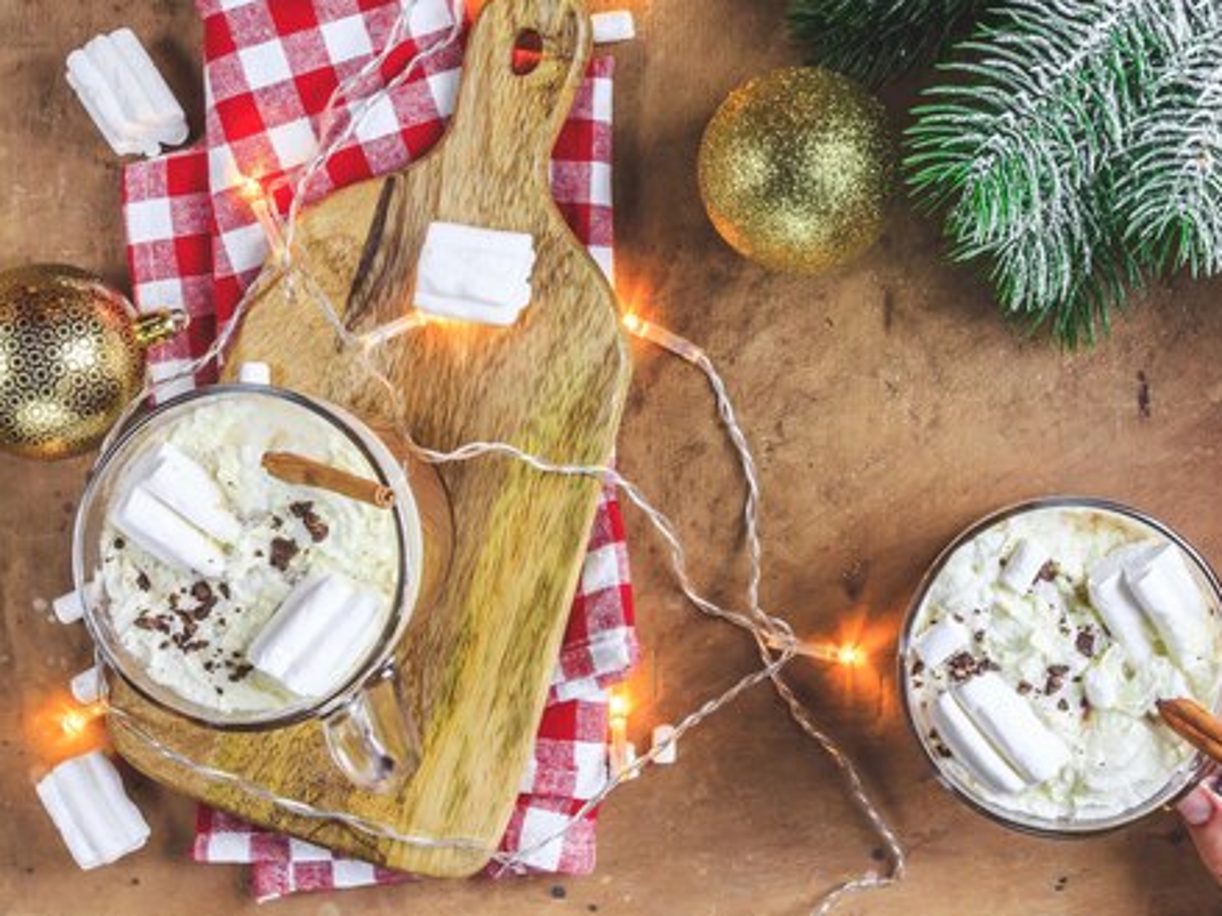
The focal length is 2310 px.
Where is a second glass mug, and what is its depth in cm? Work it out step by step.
Position in the image: (374, 680)
Opposite edges: (126, 427), (418, 741)
Size in the image = √((418 − 126)² + (741 − 427)²) = 429 px
Actual size ≈ 12.0 cm
Distance from the camera = focal length × actual size ÷ size in the image = 2310 × 12.0 ÷ 429 = 64.6 cm
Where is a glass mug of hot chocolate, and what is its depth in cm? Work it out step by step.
Position in the image: (263, 569)
Opposite edges: (135, 424), (418, 758)
Size in the image = √((418 − 135)² + (758 − 424)²) = 438 px
Actual size ≈ 11.7 cm
Distance from the camera = focal length × actual size ÷ size in the image = 2310 × 11.7 ÷ 438 = 61.7 cm
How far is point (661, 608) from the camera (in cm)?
70.6
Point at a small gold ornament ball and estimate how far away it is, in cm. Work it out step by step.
Position in the image: (797, 171)
Opposite edges: (794, 271), (803, 68)
Size in the image = √((803 − 794)² + (271 − 68)²) = 203 px
Actual size ≈ 5.7 cm
Distance from the camera = focal length × actual size ÷ size in the image = 2310 × 5.7 ÷ 203 = 64.9 cm
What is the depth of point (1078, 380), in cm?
70.9
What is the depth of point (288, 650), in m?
0.604
